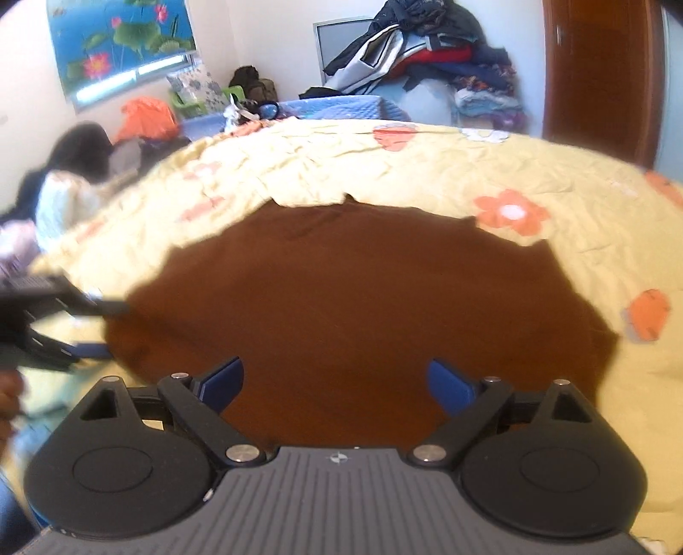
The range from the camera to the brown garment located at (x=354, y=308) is 0.253 m.
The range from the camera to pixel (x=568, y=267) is 0.248 m.
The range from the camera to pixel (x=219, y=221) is 0.405 m.
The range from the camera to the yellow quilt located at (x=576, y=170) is 0.396 m.
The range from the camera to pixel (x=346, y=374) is 0.209 m.
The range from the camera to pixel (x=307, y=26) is 1.982 m.
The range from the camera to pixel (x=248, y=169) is 0.541 m.
